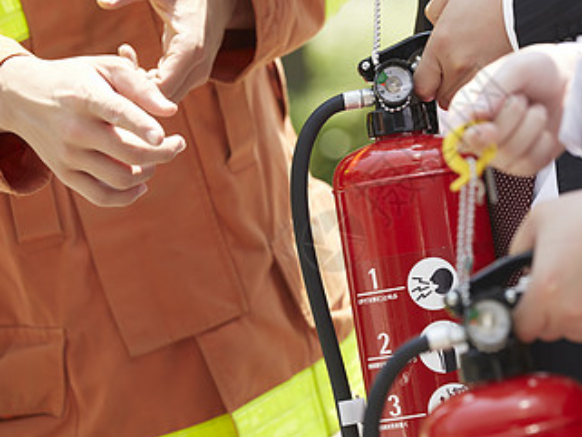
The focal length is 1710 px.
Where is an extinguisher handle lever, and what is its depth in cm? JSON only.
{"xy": [497, 276], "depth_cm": 129.2}
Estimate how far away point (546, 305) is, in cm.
125.3
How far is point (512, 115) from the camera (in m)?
1.279
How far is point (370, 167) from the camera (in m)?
1.585
